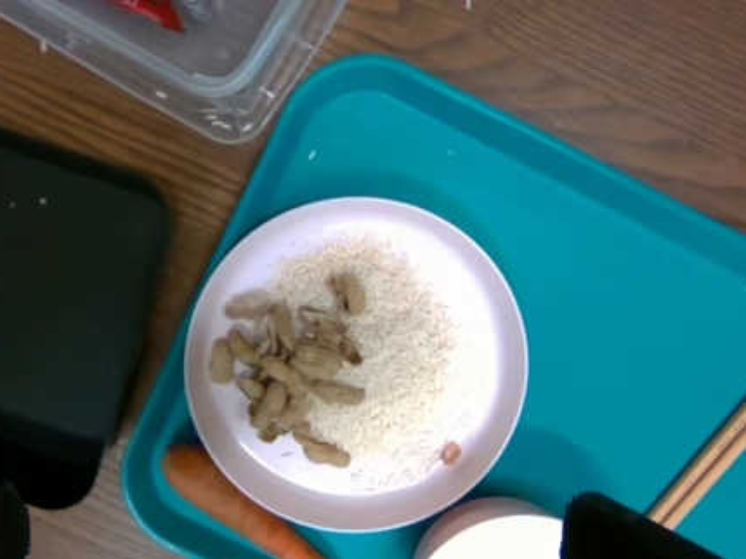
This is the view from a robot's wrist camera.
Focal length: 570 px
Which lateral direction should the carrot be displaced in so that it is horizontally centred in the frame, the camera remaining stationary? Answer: right
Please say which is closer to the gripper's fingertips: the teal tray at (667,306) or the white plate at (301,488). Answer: the white plate
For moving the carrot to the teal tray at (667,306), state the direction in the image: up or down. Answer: up
